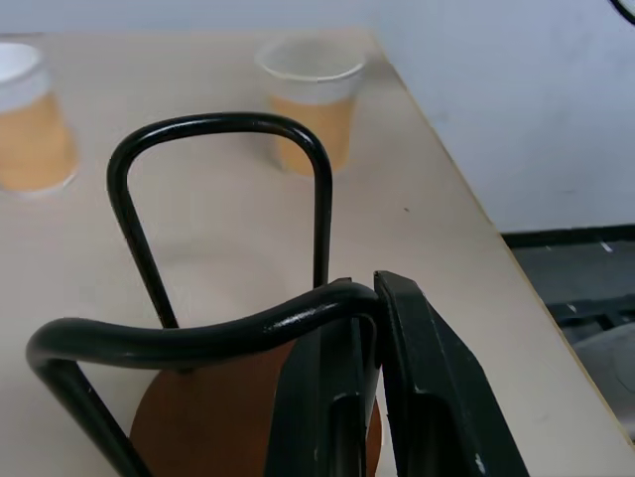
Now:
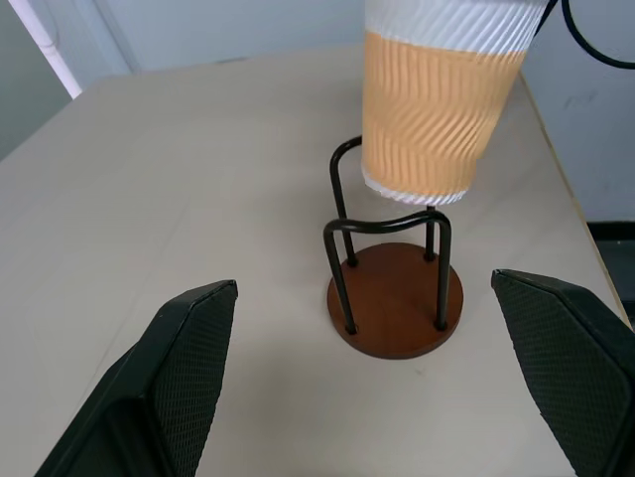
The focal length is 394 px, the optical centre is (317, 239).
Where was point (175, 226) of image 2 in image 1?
out of view
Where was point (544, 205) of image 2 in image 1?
[453, 236]
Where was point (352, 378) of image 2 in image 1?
out of view
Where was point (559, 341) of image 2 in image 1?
on the gripper
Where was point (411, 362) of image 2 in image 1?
out of view
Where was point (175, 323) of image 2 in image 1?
on the gripper
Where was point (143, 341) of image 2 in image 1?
on the gripper
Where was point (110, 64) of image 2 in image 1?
out of view
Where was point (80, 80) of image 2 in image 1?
out of view
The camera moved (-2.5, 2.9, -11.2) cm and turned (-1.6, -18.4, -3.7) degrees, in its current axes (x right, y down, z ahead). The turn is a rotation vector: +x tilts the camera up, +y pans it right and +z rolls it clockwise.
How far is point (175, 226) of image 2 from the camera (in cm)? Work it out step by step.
Match in image 1: out of view, so can't triangulate
Estimated depth ≈ 38.1 cm
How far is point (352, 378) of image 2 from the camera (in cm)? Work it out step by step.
Match in image 1: out of view, so can't triangulate
Estimated depth ≈ 25.4 cm
